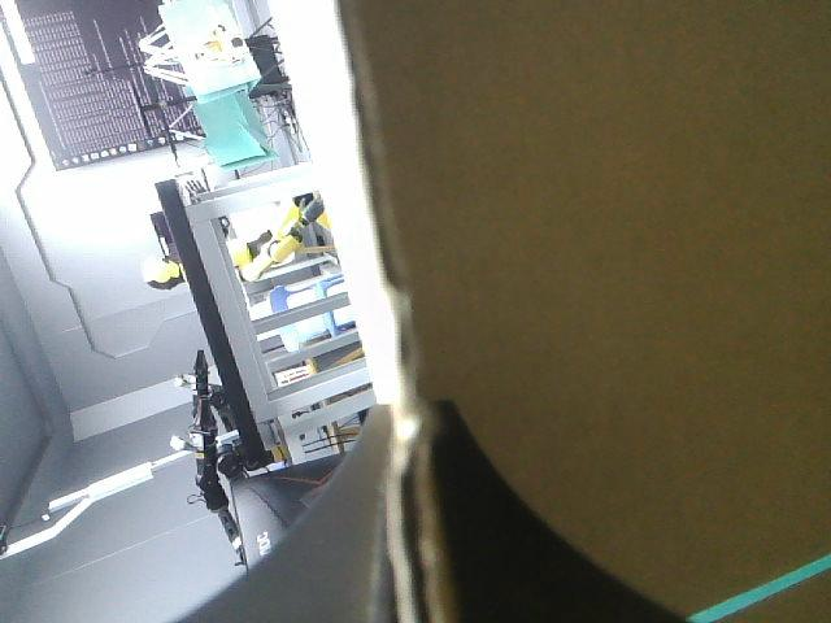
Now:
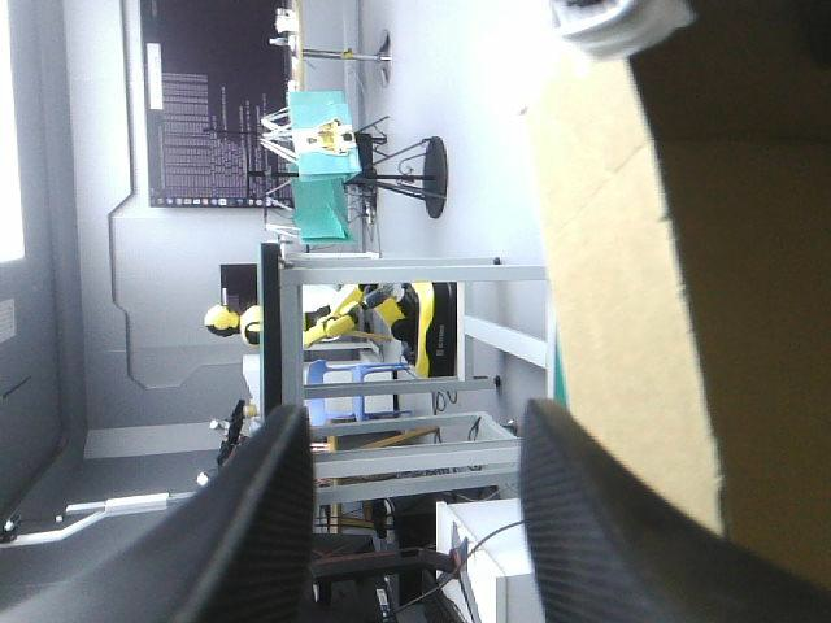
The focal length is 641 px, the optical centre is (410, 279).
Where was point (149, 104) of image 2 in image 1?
[20, 59]
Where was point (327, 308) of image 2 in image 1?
[268, 232]
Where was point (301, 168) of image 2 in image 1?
[197, 89]
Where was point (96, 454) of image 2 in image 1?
[85, 435]
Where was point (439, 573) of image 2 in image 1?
hidden
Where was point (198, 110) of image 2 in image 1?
[74, 53]
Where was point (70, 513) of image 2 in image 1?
[56, 508]
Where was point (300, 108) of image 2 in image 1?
[178, 21]
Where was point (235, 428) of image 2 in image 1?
[202, 380]
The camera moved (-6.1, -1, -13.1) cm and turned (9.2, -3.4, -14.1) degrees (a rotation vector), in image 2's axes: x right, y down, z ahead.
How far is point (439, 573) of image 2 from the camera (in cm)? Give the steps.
Same point in image 1: hidden, so can't triangulate
Estimated depth ≈ 154.1 cm
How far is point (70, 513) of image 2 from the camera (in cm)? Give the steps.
Same point in image 1: (56, 508)
Lens distortion: small
Without the rotation = (56, 508) rotated by (-9.2, 3.4, 14.1) degrees = (26, 526)
Disparity in x = 26 − 70 = -44 px
Pixels from centre = 26 − 410 = -384 px
Depth = (focal length × move right − pixels from centre × move ahead) / disparity = (641 × (-6.1) − (-384) × (-13.1)) / (-44) = (-3910.1 − 5030.4) / (-44) = -8940.5 / (-44) = 203.2 cm
